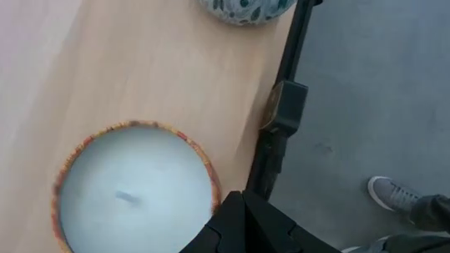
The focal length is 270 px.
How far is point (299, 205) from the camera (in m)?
1.110
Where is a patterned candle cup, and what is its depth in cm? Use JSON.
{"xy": [136, 200], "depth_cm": 12.3}
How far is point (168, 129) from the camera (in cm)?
12.9
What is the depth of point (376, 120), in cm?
119.0
